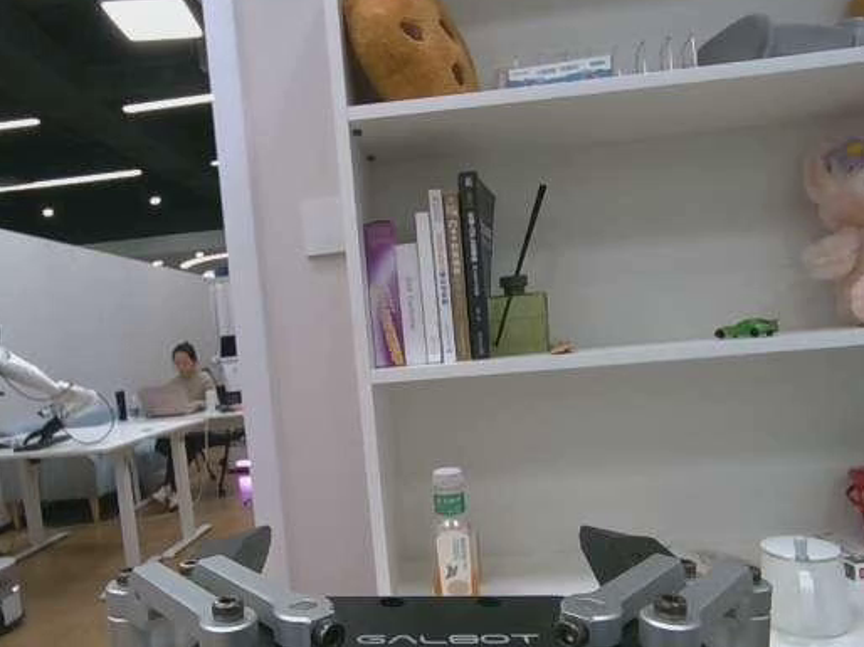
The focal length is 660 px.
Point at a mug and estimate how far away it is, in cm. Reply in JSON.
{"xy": [802, 567], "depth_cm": 75.6}
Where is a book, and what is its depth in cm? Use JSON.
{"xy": [380, 236], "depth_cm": 92.7}
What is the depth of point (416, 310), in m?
0.930
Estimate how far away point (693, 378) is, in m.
1.076
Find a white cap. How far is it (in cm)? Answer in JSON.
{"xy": [447, 479], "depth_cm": 87.6}
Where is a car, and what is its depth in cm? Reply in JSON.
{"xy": [753, 326], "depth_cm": 88.8}
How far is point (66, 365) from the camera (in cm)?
505.0
